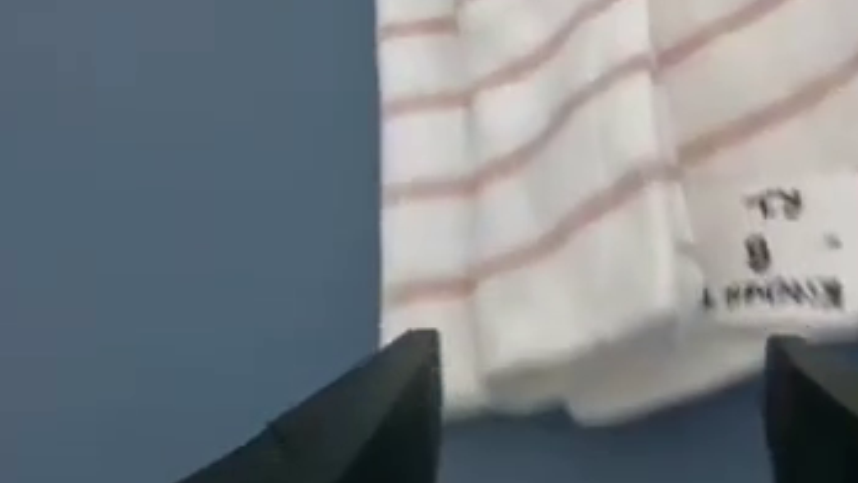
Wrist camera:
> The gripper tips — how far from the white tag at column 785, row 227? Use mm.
approx. 84 mm
